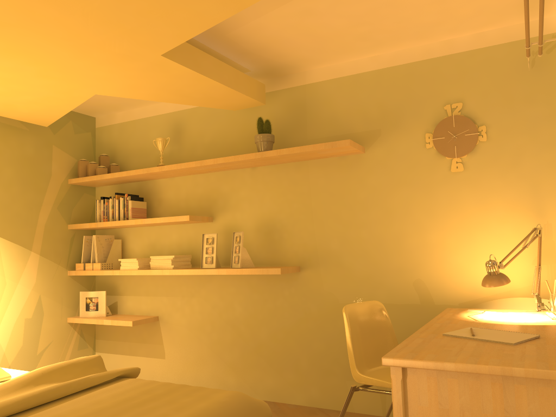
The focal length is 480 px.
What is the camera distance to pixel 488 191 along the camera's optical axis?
9.53ft

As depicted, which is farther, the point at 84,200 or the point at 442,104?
the point at 84,200

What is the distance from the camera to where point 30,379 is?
2469 mm

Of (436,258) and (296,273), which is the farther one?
(296,273)

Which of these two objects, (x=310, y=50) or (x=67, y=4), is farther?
(x=310, y=50)

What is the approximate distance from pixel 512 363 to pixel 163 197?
3.16m

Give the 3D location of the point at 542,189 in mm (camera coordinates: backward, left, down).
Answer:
(-2771, -1523, -111)

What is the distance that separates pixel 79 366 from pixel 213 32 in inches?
81.6

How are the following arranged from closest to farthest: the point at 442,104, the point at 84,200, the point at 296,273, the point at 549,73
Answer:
the point at 549,73
the point at 442,104
the point at 296,273
the point at 84,200

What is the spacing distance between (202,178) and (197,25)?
5.90ft

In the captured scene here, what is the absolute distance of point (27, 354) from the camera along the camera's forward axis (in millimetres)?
3797

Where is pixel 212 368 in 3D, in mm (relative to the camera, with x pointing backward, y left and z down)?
(-3763, 511, 1250)

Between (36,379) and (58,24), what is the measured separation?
177 cm

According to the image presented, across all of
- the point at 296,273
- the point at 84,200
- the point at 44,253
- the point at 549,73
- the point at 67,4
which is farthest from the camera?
the point at 84,200

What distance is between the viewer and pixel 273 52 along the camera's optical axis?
319cm

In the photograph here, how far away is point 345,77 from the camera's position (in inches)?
133

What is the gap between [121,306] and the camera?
425 cm

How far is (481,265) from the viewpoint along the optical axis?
2899mm

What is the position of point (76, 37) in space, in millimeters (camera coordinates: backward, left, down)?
(-2328, 973, -828)

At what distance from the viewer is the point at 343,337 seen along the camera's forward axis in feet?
10.8

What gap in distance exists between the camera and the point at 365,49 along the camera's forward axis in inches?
126

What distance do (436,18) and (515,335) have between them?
1.83 m

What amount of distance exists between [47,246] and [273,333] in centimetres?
204
